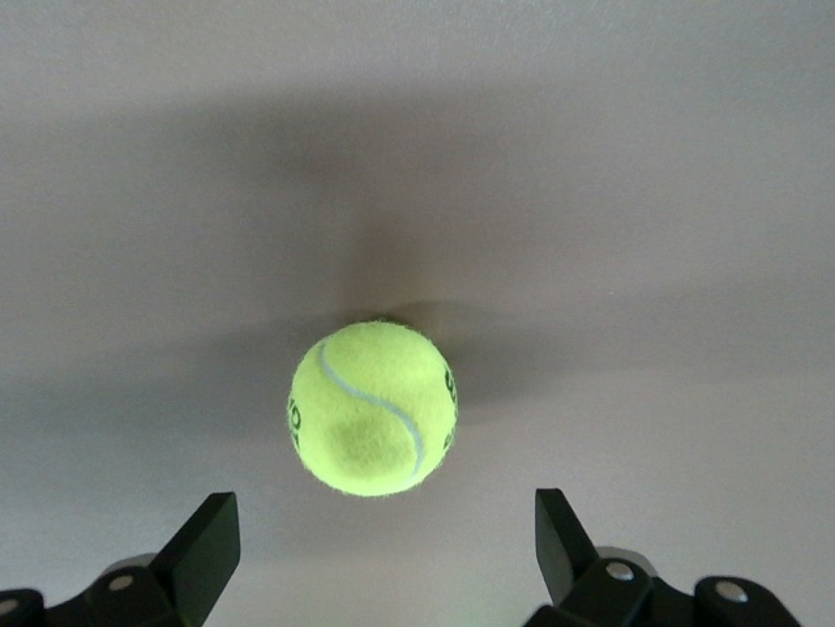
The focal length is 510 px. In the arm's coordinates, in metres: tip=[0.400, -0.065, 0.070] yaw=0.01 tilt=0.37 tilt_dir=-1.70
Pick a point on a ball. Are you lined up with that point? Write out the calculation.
Ball: at (373, 408)
Where the gripper would land: (391, 464)
Offset right in the image ≈ -0.006 m
Offset up in the image ≈ 0.019 m
Image right, in the arm's axes = (cos(yaw), sin(yaw)) = (cos(0.01), sin(0.01)) = (1.000, 0.010)
Image up, in the arm's axes = (-sin(yaw), cos(yaw)) = (-0.010, 1.000)
Move = offset right · image right + offset up · image up = -0.006 · (1.000, 0.010) + 0.019 · (-0.010, 1.000) = (-0.006, 0.019) m
New position = tip + move = (0.400, -0.065) + (-0.006, 0.019) = (0.394, -0.046) m
Length of the move = √((-0.006)² + 0.019²) = 0.01992 m
Lined up (within 0.02 m)? 0.01992 < 0.02, so yes
